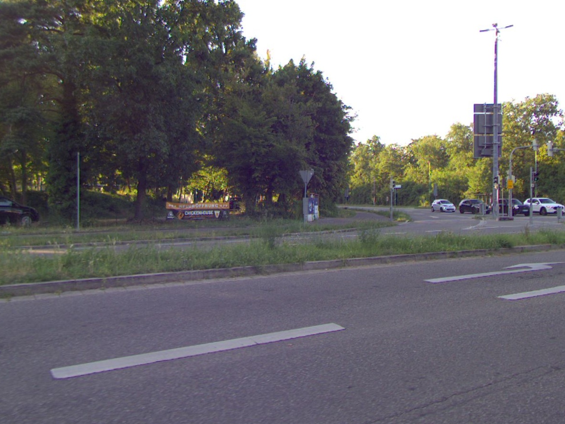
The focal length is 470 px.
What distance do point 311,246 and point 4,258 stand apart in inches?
219

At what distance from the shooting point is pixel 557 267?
938cm

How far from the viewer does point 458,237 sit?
1227 centimetres

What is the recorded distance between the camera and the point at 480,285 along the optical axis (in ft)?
24.4

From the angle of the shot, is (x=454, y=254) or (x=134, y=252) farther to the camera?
(x=454, y=254)

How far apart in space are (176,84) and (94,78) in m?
3.94

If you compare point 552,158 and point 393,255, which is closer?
point 393,255

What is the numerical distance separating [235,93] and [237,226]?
51.7 feet

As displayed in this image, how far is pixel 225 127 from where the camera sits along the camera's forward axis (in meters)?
33.7

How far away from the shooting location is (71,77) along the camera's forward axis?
20.1 m

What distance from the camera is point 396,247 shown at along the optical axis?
10580mm

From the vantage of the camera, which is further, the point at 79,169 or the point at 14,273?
the point at 79,169

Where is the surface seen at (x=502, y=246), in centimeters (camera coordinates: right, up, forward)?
(569, -85, 1230)

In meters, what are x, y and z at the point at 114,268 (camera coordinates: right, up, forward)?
(-2.66, -0.85, 7.34)

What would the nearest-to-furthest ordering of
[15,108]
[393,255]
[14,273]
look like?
1. [14,273]
2. [393,255]
3. [15,108]

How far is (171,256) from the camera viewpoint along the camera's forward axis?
8.47 m

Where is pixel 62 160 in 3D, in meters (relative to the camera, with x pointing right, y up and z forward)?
(-11.02, 2.45, 22.98)

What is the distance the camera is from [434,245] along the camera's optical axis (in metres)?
11.2

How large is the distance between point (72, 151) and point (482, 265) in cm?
1979

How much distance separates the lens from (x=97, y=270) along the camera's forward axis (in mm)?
7218

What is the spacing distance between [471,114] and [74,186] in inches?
1179

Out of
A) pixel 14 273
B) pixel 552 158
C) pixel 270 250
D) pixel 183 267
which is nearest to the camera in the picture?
pixel 14 273

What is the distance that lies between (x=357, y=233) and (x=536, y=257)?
4.06 m
